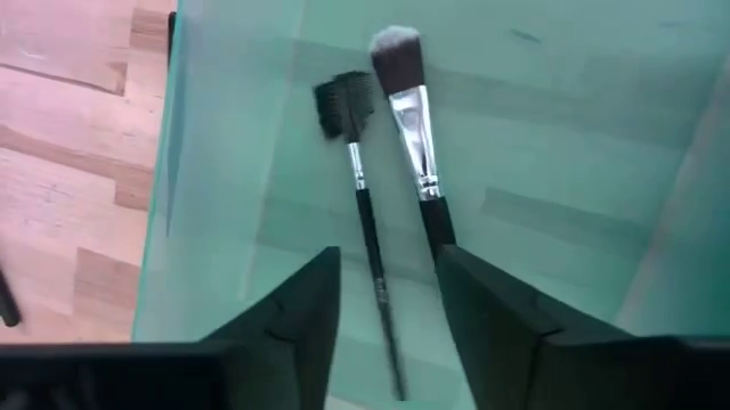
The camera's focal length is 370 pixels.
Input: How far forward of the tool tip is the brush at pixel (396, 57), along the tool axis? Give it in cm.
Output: 6.5 cm.
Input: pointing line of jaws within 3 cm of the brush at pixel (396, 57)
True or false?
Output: False.
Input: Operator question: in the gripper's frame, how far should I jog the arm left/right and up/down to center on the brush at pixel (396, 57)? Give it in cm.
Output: Right by 0.3 cm / up by 5.8 cm.
